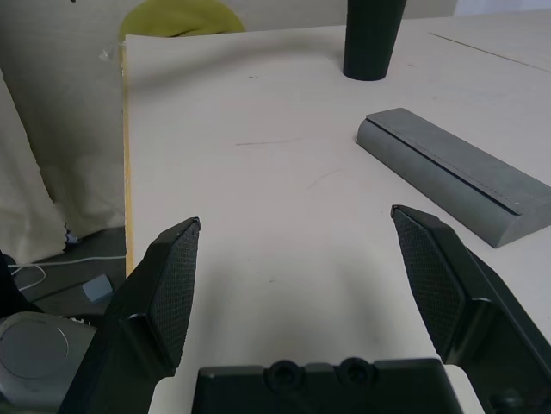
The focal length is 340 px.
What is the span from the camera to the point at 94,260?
1.11 meters

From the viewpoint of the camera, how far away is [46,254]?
1095 mm

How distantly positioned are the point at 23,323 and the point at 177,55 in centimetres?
41.3

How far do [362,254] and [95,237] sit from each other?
1.19m

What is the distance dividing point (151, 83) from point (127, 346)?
42.1 cm

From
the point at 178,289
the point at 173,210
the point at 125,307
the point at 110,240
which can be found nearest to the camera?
the point at 125,307

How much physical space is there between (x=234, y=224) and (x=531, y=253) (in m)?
0.19

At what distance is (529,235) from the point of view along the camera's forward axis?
0.734 feet

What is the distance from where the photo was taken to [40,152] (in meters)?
1.06

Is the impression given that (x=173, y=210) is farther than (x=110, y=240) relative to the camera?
No

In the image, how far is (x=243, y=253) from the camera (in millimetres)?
210

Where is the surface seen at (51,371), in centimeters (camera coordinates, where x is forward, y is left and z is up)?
(27.5, 18.2, -13.6)

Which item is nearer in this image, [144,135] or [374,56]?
[144,135]

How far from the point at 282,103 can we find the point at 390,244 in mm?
232

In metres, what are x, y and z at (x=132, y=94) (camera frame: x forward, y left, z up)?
(0.405, 0.169, 0.135)

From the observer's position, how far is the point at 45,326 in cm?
29.7

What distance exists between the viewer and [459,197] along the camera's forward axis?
0.23 metres

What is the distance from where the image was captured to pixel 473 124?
35.8 cm

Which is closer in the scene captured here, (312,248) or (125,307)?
(125,307)

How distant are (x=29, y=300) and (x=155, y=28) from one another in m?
0.85

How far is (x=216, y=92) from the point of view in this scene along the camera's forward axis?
41.1 centimetres

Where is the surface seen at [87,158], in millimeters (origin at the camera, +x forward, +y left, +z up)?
(1123, 618, 162)

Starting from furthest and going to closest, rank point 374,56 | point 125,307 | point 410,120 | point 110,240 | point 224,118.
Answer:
point 110,240
point 374,56
point 224,118
point 410,120
point 125,307
